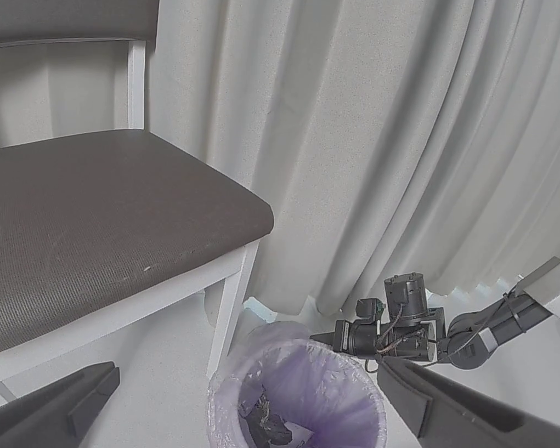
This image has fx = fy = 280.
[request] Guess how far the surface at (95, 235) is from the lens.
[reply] Close to 22.2 cm.
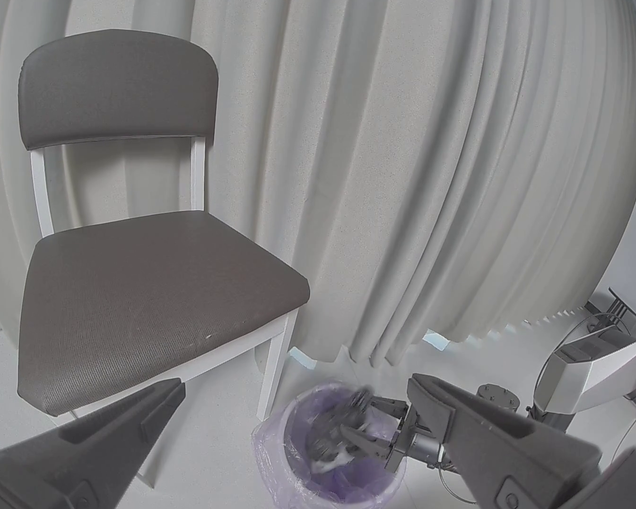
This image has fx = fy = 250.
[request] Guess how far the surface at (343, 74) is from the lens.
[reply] Close to 36.2 cm.
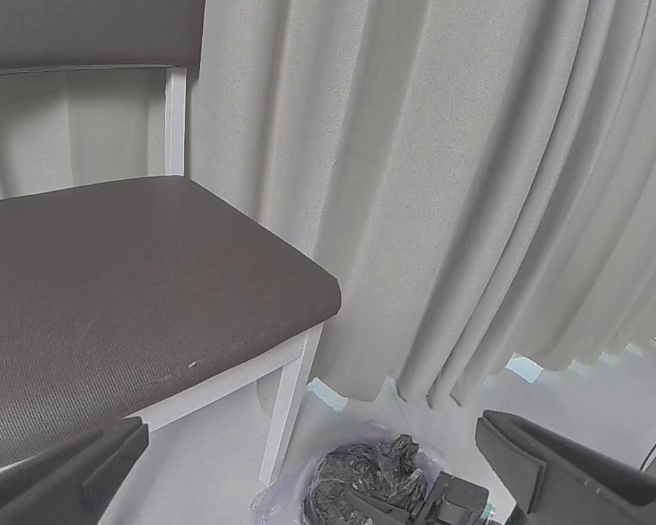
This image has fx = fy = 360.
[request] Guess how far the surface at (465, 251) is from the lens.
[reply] Close to 62.2 cm.
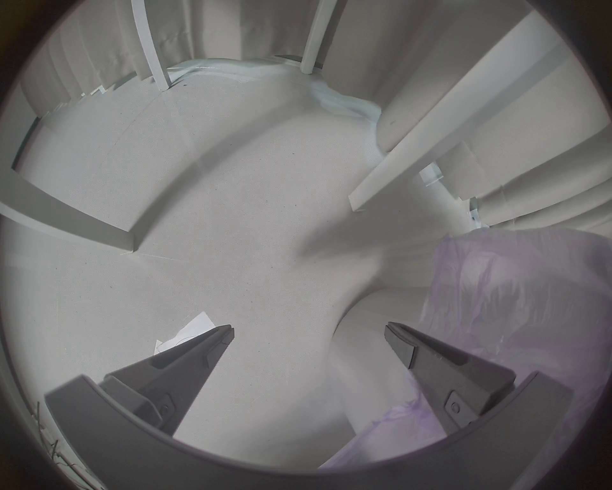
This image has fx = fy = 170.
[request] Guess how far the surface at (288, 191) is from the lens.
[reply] Close to 21.5 cm.
